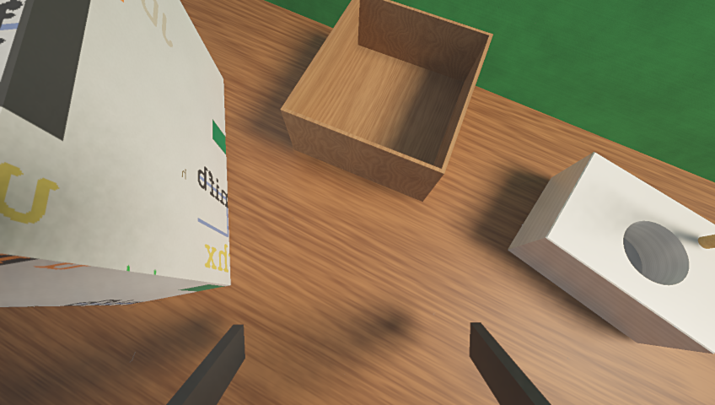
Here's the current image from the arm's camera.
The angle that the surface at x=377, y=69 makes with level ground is 0°.
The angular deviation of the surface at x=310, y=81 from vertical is 0°.
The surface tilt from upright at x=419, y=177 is 0°.
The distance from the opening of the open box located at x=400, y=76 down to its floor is 0.038 meters.
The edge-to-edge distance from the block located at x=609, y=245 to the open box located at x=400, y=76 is 0.057 meters.
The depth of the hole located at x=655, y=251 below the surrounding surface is 0.022 meters.
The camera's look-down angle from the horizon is 70°.
